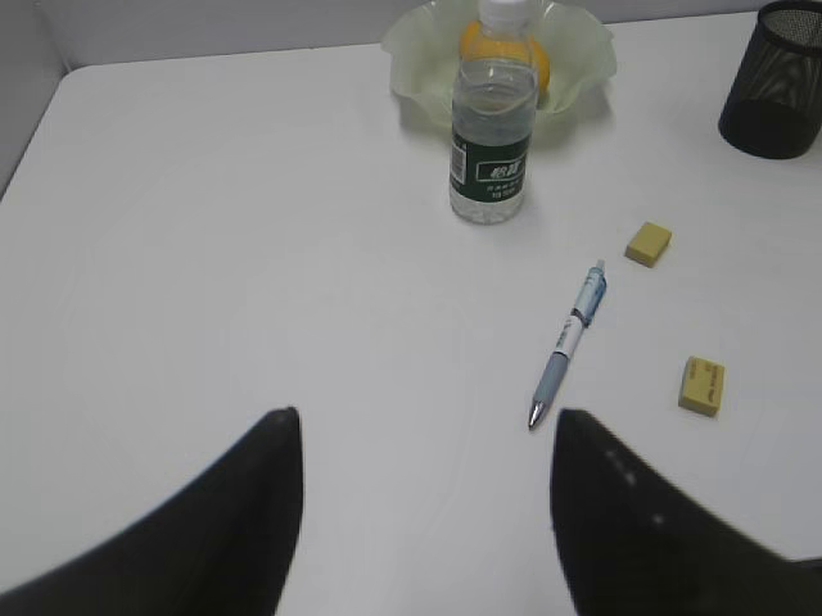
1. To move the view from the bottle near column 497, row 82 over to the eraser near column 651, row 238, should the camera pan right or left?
right
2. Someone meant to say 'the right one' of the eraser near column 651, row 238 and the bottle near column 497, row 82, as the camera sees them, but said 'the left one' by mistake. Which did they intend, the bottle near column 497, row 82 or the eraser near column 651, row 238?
the eraser
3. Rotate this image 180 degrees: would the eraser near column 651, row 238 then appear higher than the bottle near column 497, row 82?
yes
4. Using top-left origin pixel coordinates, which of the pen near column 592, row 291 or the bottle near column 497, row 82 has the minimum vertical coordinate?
the bottle
